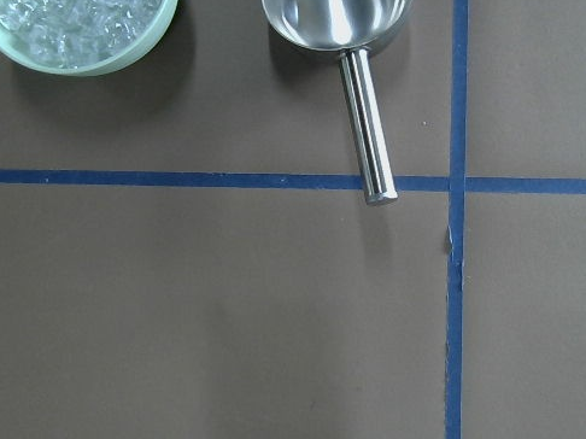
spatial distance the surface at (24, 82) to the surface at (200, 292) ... 20.0 cm
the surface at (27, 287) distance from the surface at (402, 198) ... 27.0 cm
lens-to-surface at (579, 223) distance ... 35.5 cm
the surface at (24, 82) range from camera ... 41.4 cm
